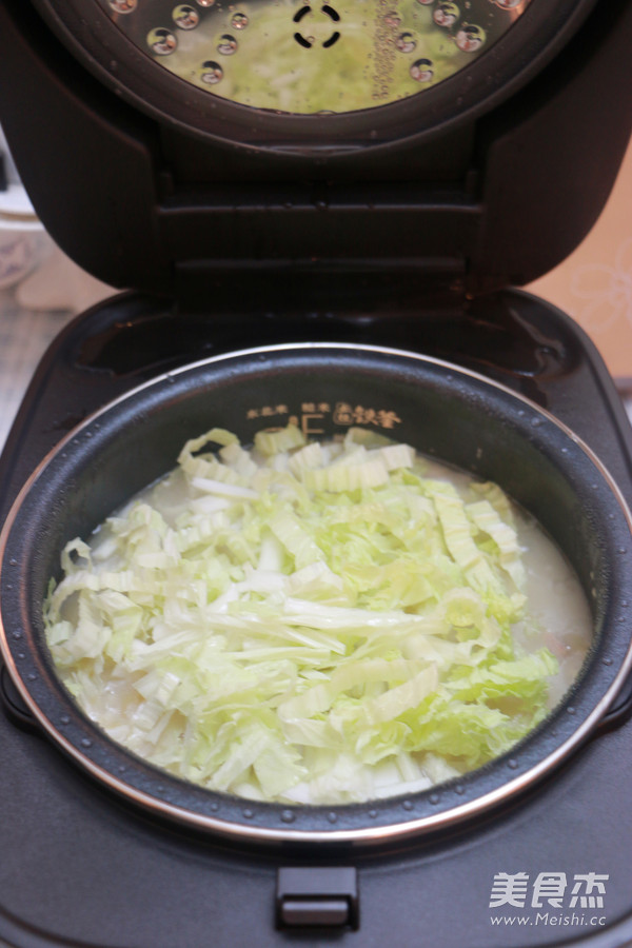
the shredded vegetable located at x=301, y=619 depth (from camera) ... 51.7 cm
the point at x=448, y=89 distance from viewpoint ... 51.8 cm
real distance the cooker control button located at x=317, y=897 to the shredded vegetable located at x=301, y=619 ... 12.5 cm
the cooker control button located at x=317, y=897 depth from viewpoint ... 41.9 cm
